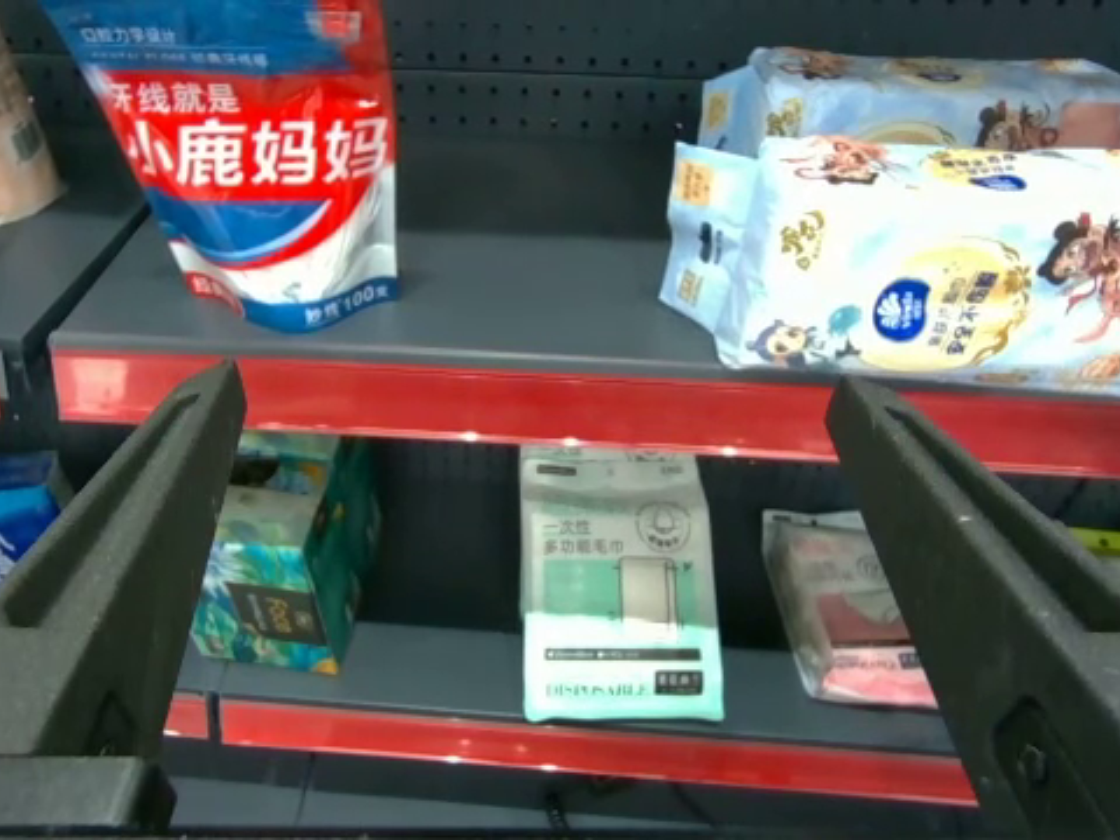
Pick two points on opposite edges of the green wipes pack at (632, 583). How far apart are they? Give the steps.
Actual span ≈ 16.0 cm
Edge pixels: (523, 586), (711, 582)
Span in the image = √((711 - 523)² + (586 - 582)²) = 188 px
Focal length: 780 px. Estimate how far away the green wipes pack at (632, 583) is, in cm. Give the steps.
Depth = focal length · actual span / span in the image = 780 · 16.0 / 188 = 66.4 cm
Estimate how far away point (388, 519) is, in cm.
78.3
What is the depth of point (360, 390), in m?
0.393
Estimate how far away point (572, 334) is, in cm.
40.5
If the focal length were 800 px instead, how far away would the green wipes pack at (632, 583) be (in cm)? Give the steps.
Depth = focal length · actual span / span in the image = 800 · 16.0 / 188 = 68.1 cm
